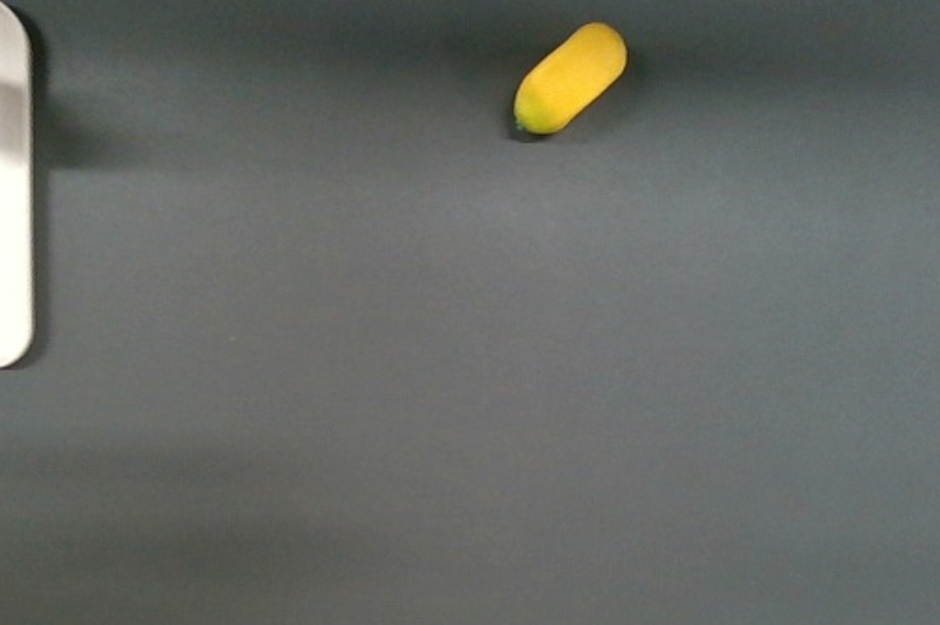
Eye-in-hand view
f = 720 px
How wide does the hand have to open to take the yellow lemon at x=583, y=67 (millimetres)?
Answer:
about 41 mm
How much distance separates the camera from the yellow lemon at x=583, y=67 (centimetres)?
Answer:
about 47.2 cm
